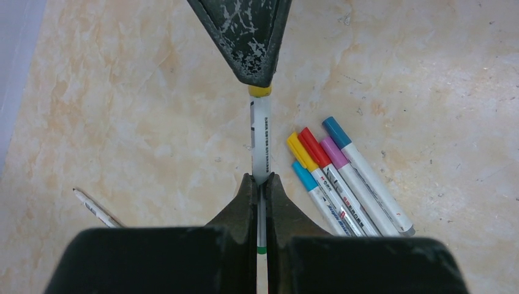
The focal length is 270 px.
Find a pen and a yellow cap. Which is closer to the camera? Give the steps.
Pen: at (395, 214), depth ≈ 22.0 cm
Yellow cap: at (296, 147), depth ≈ 25.0 cm
Depths: 22.0 < 25.0
Answer: pen
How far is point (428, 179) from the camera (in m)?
0.222
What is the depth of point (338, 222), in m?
0.239
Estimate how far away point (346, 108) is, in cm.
24.5
